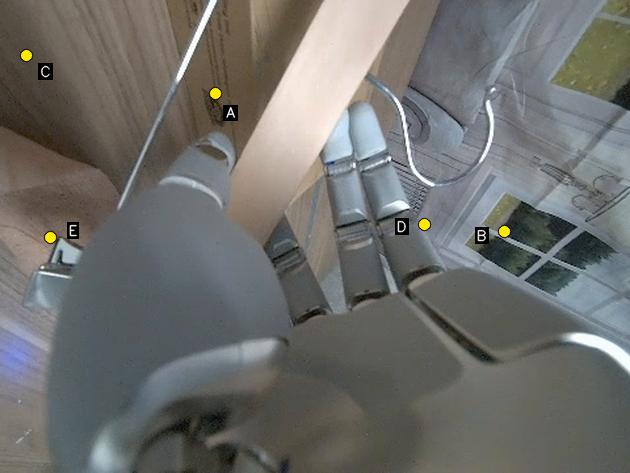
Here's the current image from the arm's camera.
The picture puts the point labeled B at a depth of 660 mm.
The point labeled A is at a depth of 173 mm.
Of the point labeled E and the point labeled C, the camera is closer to the point labeled C.
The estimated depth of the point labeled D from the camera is 767 mm.
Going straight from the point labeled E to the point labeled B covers 740 mm.
